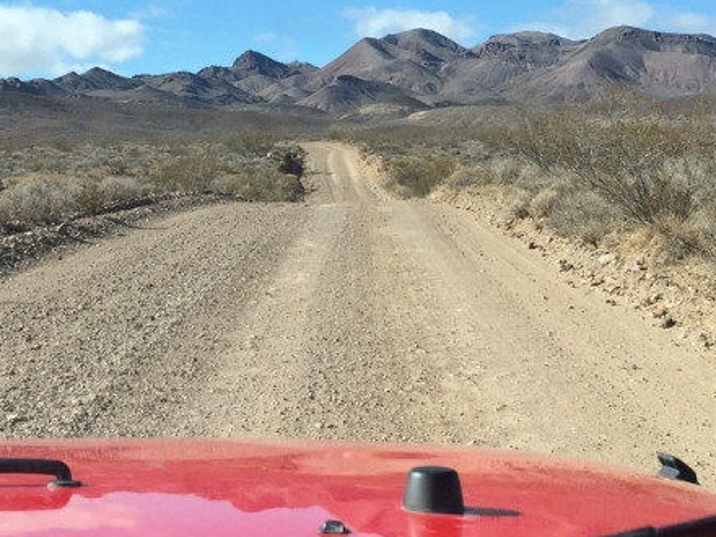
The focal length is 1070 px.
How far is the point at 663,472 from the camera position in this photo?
13.2 ft

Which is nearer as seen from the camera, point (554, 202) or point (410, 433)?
point (410, 433)

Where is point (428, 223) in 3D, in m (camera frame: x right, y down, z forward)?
(1.51, -0.98, 23.04)

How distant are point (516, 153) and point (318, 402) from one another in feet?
86.1

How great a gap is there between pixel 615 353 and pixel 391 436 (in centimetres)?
330

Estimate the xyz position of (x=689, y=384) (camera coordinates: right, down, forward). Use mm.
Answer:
(2687, 923, 8997)

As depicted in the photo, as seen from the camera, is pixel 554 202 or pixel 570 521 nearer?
pixel 570 521

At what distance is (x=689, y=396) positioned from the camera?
8.66 m

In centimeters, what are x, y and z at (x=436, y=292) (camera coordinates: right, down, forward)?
(99, 28, 1369)

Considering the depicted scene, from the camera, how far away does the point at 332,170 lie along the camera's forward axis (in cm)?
5307

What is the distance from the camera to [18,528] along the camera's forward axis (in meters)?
2.62

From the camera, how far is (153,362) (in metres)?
9.60

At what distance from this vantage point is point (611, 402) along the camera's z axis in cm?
850

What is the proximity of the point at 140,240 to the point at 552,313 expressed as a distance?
9.37 metres

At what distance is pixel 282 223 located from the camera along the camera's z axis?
23068mm

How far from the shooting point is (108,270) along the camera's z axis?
49.7 ft

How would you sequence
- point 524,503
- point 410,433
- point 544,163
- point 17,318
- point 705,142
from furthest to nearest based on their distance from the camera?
point 544,163
point 705,142
point 17,318
point 410,433
point 524,503

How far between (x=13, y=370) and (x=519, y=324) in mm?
5183

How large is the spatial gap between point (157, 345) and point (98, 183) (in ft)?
63.3

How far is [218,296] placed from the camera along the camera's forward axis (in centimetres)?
1319

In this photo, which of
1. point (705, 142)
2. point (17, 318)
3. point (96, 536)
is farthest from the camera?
point (705, 142)

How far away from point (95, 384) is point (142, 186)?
23336mm

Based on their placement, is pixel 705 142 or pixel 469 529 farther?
pixel 705 142
